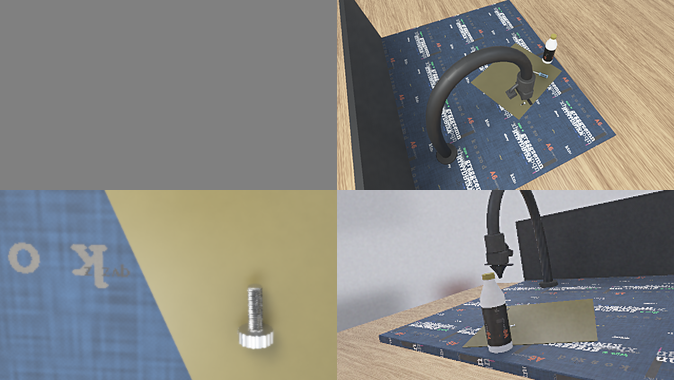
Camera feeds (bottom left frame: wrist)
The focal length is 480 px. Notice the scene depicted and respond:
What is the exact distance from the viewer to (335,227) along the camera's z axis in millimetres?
190

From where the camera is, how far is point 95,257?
204 mm

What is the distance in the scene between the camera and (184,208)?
0.192 m

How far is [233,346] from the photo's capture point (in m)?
0.211

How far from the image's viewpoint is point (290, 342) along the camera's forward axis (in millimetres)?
208

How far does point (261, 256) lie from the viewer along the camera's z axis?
0.645 feet

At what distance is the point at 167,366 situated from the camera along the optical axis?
0.218m

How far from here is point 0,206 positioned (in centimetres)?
19.9
